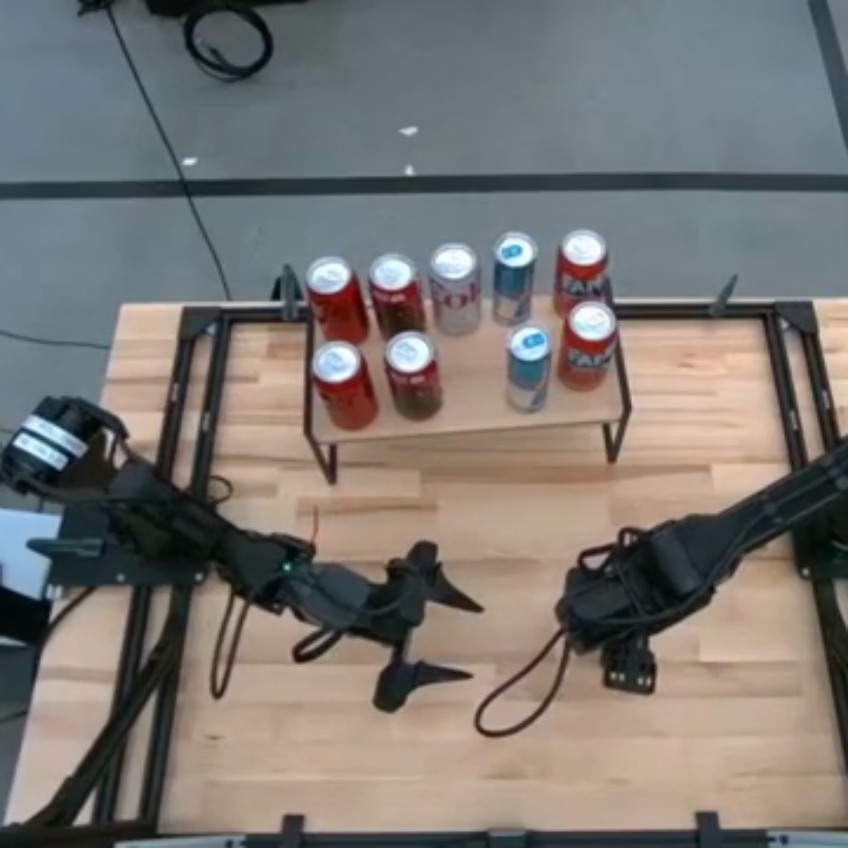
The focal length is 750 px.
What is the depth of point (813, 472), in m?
0.650
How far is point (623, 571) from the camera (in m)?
0.713
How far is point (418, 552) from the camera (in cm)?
87.1
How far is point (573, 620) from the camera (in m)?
0.718
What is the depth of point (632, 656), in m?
0.802
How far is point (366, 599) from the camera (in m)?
0.819
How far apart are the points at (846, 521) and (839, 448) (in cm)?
28.9
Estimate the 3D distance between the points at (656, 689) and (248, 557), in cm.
44.9
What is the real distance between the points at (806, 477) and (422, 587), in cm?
39.7
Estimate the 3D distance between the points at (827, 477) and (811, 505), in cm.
2.8
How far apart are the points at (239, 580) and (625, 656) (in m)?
0.413
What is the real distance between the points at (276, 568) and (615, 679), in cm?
37.8
